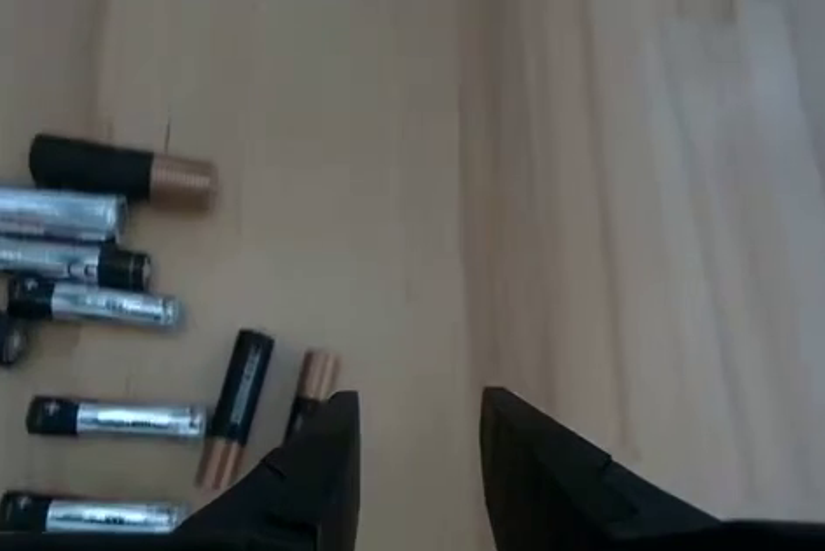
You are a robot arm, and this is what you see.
> Suppose the Duracell battery at (231, 422) gets packed so it sits right over the small battery at (60, 417). In the photo, does the Duracell battery at (231, 422) move right or left?
Left
> Swinging the camera to the left, is the Duracell battery at (231, 422) lost from view earlier or later than the middle of the current shot?
Later
